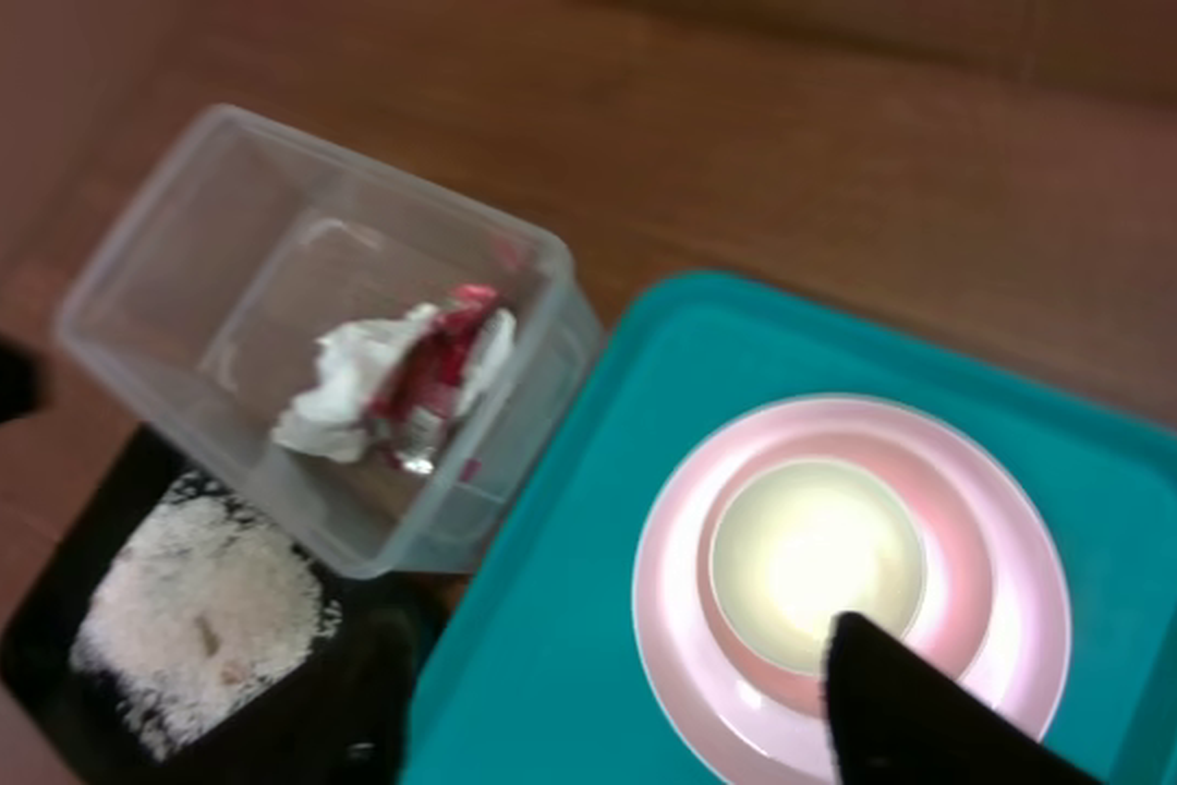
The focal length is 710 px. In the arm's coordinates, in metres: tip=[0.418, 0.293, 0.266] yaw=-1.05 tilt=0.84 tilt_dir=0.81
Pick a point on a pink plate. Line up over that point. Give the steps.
Pink plate: pixel (755, 738)
Where the gripper would land: (778, 657)
Gap right in the picture ≈ -0.016 m
Gap up in the picture ≈ -0.034 m
Picture right, in the arm's axes = (cos(yaw), sin(yaw)) = (cos(-1.05), sin(-1.05)) = (0.498, -0.867)
Picture up, in the arm's axes = (-sin(yaw), cos(yaw)) = (0.867, 0.498)
Move = gap right × picture right + gap up × picture up = -0.016 × (0.498, -0.867) + (-0.034) × (0.867, 0.498) = (-0.037, -0.003) m
Goal = tip + move = (0.418, 0.293) + (-0.037, -0.003) = (0.381, 0.290) m
Length of the move = √((-0.037)² + (-0.003)²) = 0.037 m
Lined up already (within 0.02 m)? 0.037 ≥ 0.02, so no
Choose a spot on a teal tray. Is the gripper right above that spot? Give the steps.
Teal tray: pixel (537, 711)
Where the gripper would land: (778, 657)
Gap right in the picture ≈ -0.127 m
Gap up in the picture ≈ -0.026 m
Picture right, in the arm's axes = (cos(yaw), sin(yaw)) = (cos(-1.05), sin(-1.05)) = (0.498, -0.867)
Picture up, in the arm's axes = (-sin(yaw), cos(yaw)) = (0.867, 0.498)
Move = gap right × picture right + gap up × picture up = -0.127 × (0.498, -0.867) + (-0.026) × (0.867, 0.498) = (-0.086, 0.097) m
Goal = tip + move = (0.418, 0.293) + (-0.086, 0.097) = (0.332, 0.390) m
Length of the move = √((-0.086)² + 0.097²) = 0.130 m
Lined up (within 0.02 m)? 0.130 ≥ 0.02, so no
